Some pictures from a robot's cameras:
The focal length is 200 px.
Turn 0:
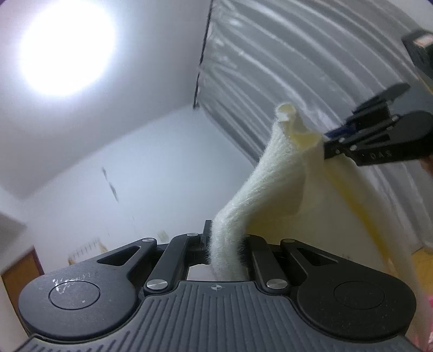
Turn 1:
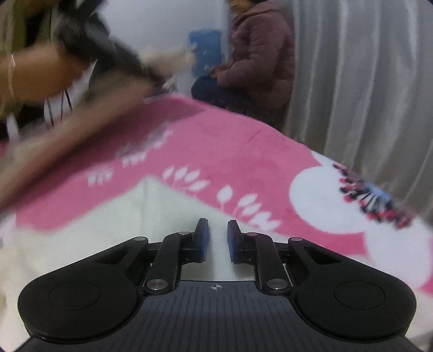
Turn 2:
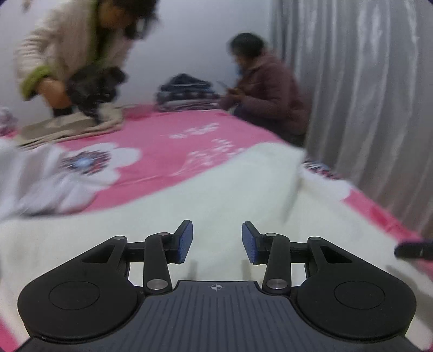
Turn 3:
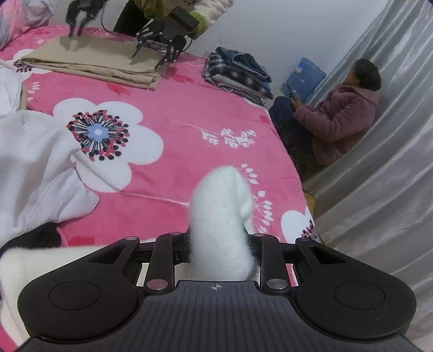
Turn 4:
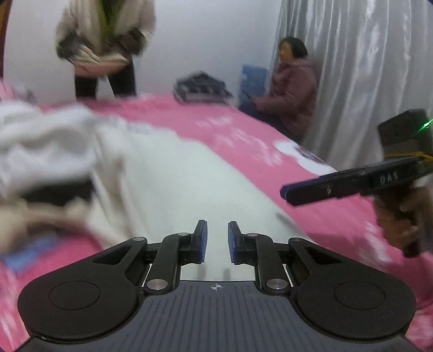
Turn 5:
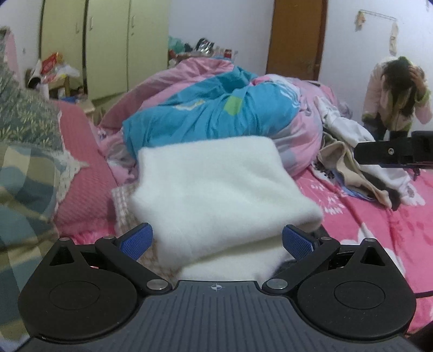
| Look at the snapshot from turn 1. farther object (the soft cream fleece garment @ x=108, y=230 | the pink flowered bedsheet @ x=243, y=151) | the pink flowered bedsheet |
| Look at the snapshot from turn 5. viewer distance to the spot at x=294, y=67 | 2.0 meters |
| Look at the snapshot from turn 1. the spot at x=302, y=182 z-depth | 0.2 meters |
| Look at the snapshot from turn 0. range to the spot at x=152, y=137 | 2.3 meters |
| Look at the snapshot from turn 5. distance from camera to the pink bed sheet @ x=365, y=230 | 0.4 meters |
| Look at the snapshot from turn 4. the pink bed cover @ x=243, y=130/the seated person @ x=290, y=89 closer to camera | the pink bed cover |
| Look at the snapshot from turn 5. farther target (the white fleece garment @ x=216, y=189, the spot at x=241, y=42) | the spot at x=241, y=42 |
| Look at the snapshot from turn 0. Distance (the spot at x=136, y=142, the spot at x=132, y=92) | 0.6 meters |
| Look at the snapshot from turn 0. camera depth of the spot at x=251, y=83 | 1.5 meters |
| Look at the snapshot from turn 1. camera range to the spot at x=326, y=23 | 0.7 meters |
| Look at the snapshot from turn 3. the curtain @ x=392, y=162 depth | 0.9 meters |
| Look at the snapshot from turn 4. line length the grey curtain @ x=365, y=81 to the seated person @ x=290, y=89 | 0.5 meters |
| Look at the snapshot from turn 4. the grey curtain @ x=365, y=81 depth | 0.9 meters |
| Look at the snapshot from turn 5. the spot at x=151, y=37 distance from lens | 1.2 meters |
